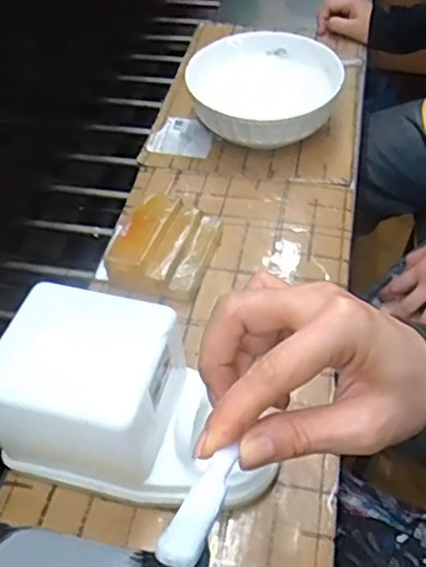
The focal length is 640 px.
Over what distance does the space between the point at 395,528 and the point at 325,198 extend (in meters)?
0.317

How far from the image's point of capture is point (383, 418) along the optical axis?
26.6cm

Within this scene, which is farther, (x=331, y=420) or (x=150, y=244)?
(x=150, y=244)

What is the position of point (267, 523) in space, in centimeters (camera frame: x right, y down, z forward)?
(3.7, 16.2, 45.1)

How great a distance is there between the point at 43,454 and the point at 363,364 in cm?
27.7

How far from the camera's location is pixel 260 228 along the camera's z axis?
637 millimetres

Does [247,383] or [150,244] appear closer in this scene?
[247,383]

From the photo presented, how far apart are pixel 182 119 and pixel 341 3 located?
31.5 centimetres

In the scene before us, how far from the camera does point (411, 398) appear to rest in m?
0.269

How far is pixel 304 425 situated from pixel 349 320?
0.154ft

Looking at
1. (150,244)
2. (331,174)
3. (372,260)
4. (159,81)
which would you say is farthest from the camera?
(372,260)

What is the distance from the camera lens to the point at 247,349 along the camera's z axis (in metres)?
0.305

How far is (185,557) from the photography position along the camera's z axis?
0.212 m

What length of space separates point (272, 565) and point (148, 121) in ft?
2.007

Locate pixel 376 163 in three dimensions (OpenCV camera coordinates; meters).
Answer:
(0.242, -0.178, 0.929)

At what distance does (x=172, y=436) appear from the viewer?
448 mm

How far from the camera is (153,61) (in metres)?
0.949

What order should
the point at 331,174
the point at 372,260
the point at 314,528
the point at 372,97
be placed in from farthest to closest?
the point at 372,97 → the point at 372,260 → the point at 331,174 → the point at 314,528

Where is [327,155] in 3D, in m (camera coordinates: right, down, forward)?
(0.131, -0.147, 0.722)

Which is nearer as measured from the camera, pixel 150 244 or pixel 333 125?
pixel 150 244

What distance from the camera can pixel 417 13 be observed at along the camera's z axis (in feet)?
2.814

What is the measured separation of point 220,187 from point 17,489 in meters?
0.358

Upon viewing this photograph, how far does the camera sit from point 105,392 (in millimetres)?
408
